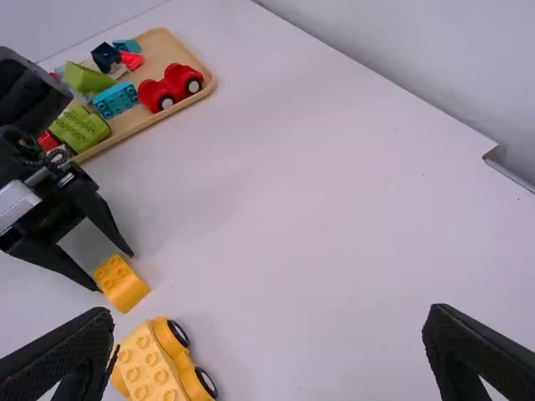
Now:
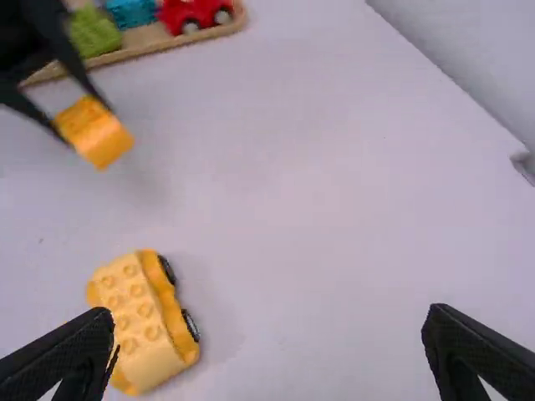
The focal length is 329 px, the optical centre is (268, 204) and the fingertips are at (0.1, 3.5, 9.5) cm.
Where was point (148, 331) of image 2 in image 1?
[166, 395]
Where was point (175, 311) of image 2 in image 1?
[190, 371]
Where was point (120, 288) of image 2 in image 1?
[136, 360]
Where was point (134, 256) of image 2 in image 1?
[145, 326]
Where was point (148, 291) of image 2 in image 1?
[162, 357]
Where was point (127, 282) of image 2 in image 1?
[142, 353]
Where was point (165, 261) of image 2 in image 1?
[176, 325]
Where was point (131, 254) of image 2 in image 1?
[142, 325]
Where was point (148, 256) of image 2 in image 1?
[158, 324]
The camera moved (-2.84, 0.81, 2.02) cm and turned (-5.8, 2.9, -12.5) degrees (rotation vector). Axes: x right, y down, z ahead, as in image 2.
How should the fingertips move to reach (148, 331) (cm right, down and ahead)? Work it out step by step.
Match in image 1: (166, 395)
Lens distortion: small
With the camera's turn undone = (166, 395) rotated by (5.8, -2.9, 12.5) degrees = (118, 329)
Shift in x = 118 - 148 = -30 px
Pixels from centre = 118 - 268 = -150 px
Depth = (focal length * move right - pixels from centre * move ahead) / shift = (329 * (-2.84) - (-150) * 2.02) / (-30) = (-934.36 - (-303)) / (-30) = -631.36 / (-30) = 21.0 cm
Right of the camera = (x - centre x) * depth / focal length = (148 - 268) * 21.0 / 329 = -7.7 cm
Down from the camera = (y - centre y) * depth / focal length = (331 - 204) * 21.0 / 329 = 8.1 cm
Offset = (right, down, depth) - fingertips = (-7.7, 8.1, 21.0) - (0.1, 3.5, 9.5) = (-7.8, 4.6, 11.5) cm
If I closed now, would that point be between the fingertips? no
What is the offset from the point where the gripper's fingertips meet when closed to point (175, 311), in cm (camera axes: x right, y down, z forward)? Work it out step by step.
Match in image 1: (190, 371)
Lens distortion: small
With the camera's turn undone = (190, 371) rotated by (5.8, -2.9, 12.5) degrees = (146, 312)
Shift in x = 146 - 175 = -29 px
Pixels from centre = 146 - 268 = -122 px
Depth = (focal length * move right - pixels from centre * move ahead) / shift = (329 * (-2.84) - (-122) * 2.02) / (-29) = (-934.36 - (-246.44)) / (-29) = -687.92 / (-29) = 23.7 cm
Right of the camera = (x - centre x) * depth / focal length = (175 - 268) * 23.7 / 329 = -6.7 cm
Down from the camera = (y - centre y) * depth / focal length = (311 - 204) * 23.7 / 329 = 7.7 cm
Offset = (right, down, depth) - fingertips = (-6.7, 7.7, 23.7) - (0.1, 3.5, 9.5) = (-6.8, 4.2, 14.2) cm
If I closed now, would that point be between the fingertips? no
